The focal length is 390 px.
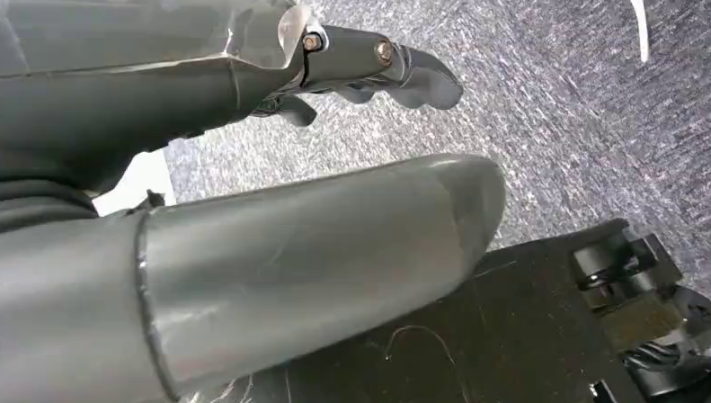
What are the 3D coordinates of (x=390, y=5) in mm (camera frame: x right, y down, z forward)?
(66, -367, 724)

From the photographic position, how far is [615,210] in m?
0.499

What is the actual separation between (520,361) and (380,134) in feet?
2.098

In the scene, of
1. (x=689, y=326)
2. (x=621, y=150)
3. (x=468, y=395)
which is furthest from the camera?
(x=621, y=150)

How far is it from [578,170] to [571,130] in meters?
0.056

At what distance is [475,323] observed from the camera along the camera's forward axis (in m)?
0.123

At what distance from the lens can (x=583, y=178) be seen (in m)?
0.523

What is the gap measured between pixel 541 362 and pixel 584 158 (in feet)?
1.582

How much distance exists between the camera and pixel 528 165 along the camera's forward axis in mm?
571

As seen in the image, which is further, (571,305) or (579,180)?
(579,180)

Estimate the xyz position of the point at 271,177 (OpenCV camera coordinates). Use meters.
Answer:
(-0.202, -0.057, 0.932)

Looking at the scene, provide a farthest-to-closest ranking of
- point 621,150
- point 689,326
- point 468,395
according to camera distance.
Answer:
point 621,150 → point 689,326 → point 468,395

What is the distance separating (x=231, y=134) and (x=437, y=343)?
39.84 inches

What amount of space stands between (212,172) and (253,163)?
0.181 metres

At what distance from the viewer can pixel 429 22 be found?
0.675m

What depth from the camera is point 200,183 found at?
112.0 cm

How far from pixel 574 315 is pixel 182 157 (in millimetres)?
1225

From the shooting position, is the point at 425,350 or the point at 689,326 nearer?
the point at 425,350

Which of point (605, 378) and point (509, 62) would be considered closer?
point (605, 378)

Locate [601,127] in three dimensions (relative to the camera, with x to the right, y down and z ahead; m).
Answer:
(0.325, -0.098, 0.510)

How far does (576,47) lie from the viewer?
0.529 m

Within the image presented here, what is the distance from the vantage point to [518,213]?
0.580m

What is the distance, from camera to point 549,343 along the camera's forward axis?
130mm
